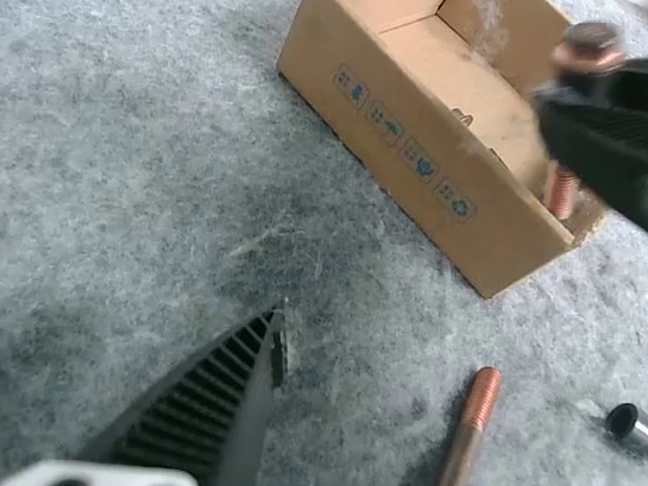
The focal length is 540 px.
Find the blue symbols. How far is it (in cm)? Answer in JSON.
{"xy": [425, 168], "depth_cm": 22.8}
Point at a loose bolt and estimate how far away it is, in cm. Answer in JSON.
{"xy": [463, 446], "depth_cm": 18.8}
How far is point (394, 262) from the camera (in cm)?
23.0
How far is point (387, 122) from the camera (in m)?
0.23
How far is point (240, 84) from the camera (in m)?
0.25
